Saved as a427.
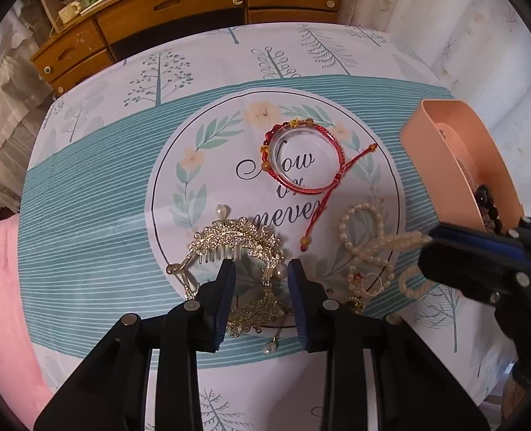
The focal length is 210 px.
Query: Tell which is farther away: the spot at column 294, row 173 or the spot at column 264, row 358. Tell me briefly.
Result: The spot at column 294, row 173, I'd say.
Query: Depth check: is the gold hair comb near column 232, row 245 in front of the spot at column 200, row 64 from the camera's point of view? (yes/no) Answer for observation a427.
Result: Yes
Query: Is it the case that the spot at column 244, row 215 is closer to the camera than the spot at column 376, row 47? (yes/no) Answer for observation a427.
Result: Yes
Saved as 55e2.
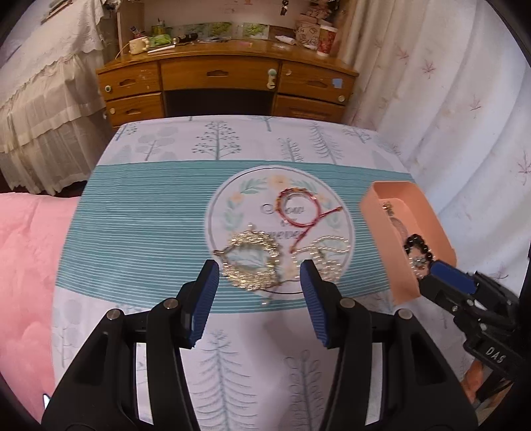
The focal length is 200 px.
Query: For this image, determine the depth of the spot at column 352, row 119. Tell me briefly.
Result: About 79.1 cm.
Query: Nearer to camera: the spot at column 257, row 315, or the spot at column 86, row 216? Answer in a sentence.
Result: It's the spot at column 257, row 315.
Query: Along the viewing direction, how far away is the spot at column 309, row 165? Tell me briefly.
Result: Depth: 34.2 cm.
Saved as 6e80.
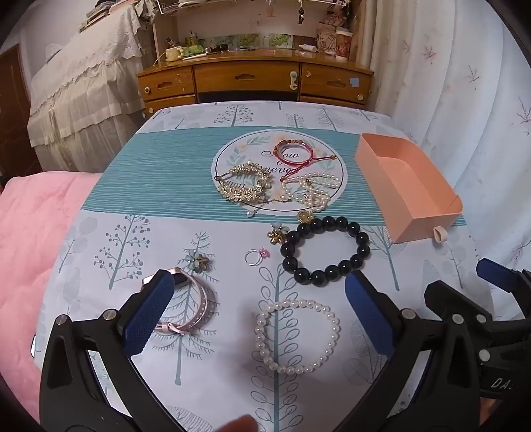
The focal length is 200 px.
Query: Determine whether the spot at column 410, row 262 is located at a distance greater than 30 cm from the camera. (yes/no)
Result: No
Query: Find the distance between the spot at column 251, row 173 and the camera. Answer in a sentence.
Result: Its depth is about 28.1 cm.
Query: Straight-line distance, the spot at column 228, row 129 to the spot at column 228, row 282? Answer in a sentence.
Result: I get 30.0 cm.
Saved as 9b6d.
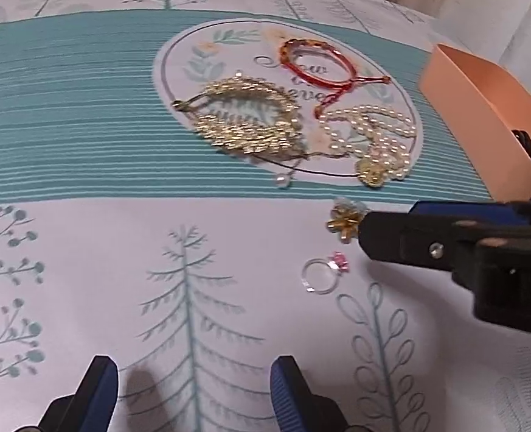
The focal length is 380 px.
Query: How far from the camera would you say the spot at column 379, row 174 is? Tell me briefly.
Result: 21.9 cm or so.
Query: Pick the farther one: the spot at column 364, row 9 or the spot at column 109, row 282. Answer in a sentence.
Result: The spot at column 364, row 9 is further.
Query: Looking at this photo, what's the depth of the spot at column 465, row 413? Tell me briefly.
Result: Maybe 14.8 cm.
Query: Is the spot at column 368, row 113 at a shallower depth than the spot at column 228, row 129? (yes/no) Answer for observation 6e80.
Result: No
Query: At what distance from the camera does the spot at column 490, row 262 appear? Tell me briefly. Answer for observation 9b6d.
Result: Roughly 8.2 cm.
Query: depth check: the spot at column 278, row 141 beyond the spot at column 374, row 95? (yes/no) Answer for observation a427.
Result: No
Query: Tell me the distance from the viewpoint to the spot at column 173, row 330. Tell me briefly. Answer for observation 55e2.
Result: Looks like 6.1 cm.
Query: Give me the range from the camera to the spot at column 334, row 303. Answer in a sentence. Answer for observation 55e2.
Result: The depth is 7.5 cm.
